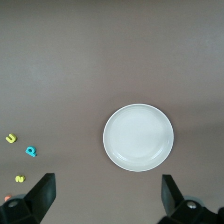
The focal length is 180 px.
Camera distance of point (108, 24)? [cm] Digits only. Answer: 48.3
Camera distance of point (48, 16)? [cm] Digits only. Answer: 49.2
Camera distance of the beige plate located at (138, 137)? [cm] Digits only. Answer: 52.5
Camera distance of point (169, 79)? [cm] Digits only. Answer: 49.5
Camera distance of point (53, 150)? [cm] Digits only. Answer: 55.5
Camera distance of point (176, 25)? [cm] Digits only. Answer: 47.1
